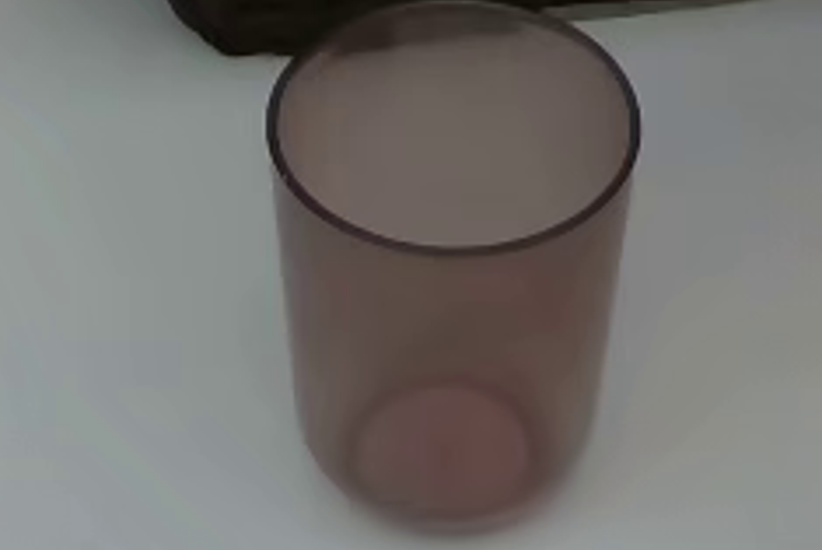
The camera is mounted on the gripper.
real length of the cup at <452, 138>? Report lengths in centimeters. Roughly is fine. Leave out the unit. 11
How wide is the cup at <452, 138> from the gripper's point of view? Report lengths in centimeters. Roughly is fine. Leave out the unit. 6
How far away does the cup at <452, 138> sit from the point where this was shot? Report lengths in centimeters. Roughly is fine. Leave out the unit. 43
